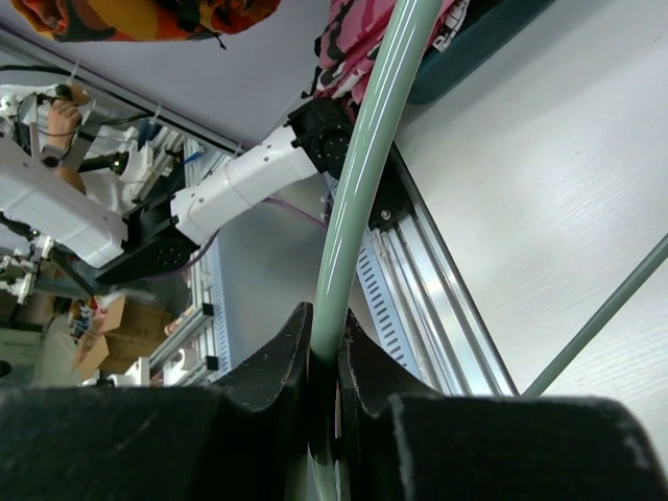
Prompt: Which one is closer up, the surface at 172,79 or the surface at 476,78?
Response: The surface at 476,78, it seems.

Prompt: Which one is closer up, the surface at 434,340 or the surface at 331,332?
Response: The surface at 331,332, it seems.

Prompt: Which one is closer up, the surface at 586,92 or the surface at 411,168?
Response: The surface at 586,92, it seems.

